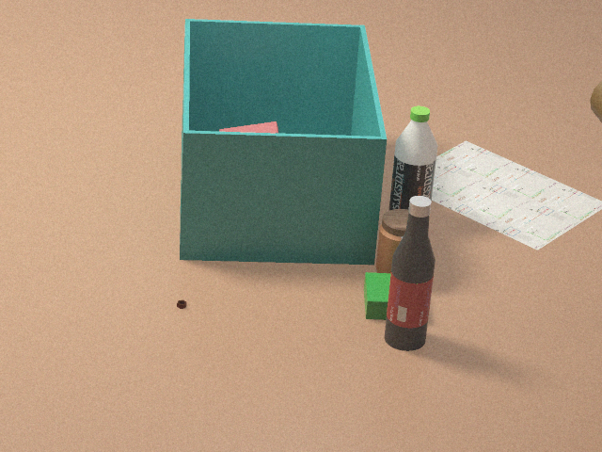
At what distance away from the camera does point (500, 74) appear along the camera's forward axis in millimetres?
3274

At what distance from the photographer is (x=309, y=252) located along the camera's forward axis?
2.653 metres

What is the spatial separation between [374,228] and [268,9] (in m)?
0.951

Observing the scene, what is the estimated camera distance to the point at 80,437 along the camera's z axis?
89.17 inches

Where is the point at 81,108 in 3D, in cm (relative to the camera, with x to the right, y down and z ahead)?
(-38.7, -20.6, 305.1)

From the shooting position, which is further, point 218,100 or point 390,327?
point 218,100

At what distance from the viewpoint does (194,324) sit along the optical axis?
2.503m

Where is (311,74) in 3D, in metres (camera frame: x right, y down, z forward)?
(0.018, -0.256, 2.932)

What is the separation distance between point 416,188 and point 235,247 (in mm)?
309

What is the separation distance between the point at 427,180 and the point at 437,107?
0.437m

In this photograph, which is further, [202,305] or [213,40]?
[213,40]

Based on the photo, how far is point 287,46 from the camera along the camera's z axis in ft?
9.523

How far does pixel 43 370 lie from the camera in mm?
2385

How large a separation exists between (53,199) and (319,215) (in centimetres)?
45.5

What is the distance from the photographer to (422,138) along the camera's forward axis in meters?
2.697

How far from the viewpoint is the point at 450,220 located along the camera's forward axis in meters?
2.799

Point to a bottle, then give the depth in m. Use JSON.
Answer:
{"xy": [414, 161], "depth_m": 2.705}

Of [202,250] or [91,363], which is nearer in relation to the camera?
[91,363]
